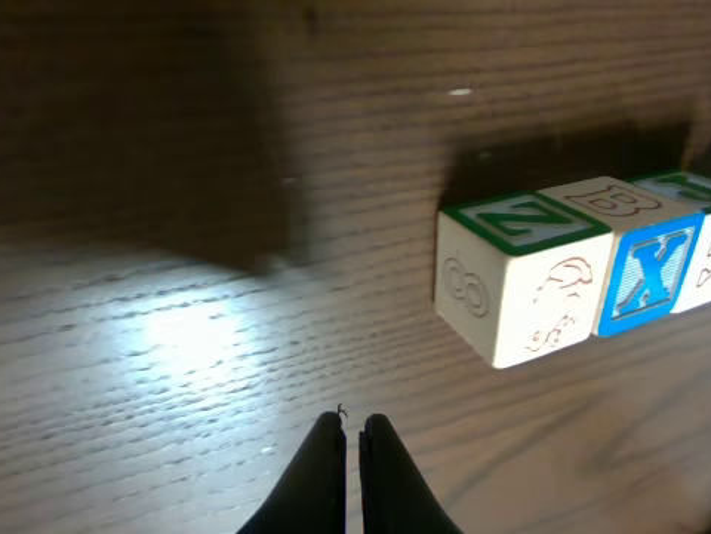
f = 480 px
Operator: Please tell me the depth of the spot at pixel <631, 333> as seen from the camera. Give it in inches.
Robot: approx. 7.3 in
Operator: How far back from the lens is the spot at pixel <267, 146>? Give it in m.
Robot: approx. 0.099 m
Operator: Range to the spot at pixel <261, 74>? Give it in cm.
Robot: approx. 9.3 cm
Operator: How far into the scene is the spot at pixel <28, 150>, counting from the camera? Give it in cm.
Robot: approx. 8.3 cm
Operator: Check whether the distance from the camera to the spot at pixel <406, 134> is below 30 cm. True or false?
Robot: true
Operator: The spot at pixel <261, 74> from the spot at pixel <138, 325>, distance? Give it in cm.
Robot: approx. 5.9 cm
